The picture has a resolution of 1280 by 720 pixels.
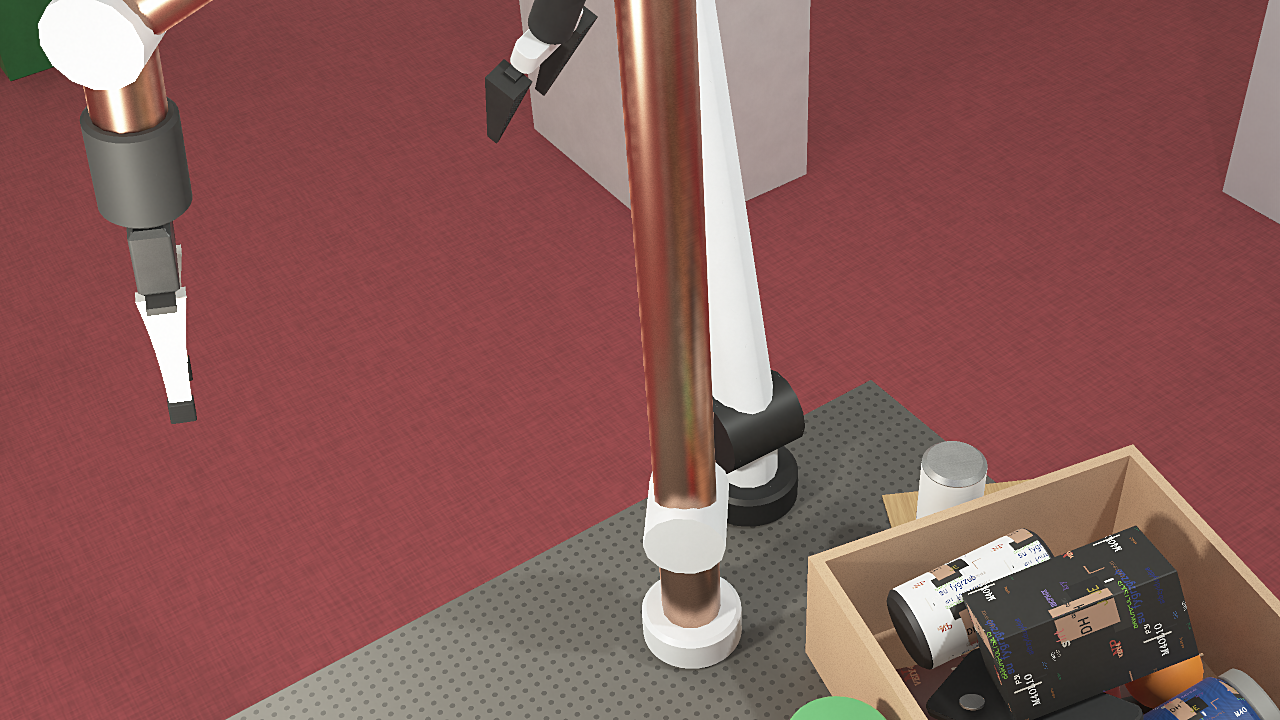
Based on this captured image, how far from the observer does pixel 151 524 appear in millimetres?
2600

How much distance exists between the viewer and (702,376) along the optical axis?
1073 millimetres

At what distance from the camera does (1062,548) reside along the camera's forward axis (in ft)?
4.257

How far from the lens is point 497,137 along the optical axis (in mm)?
1502

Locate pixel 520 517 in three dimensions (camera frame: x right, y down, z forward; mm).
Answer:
(-203, 267, 2565)

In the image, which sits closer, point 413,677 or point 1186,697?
point 1186,697

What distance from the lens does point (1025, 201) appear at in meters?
3.161

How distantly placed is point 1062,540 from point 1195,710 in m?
0.239

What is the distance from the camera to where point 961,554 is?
124.6 centimetres

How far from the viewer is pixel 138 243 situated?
1.008 meters

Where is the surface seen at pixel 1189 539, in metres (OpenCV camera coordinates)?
(0.437, 0.143, 1.202)

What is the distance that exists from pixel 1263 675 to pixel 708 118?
1.984 ft

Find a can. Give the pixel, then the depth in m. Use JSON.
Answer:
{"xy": [940, 601], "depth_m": 1.124}

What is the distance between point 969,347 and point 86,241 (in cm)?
186.3

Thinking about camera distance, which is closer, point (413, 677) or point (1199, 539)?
point (1199, 539)

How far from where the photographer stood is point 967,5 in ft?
12.443

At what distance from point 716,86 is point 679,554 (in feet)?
1.193
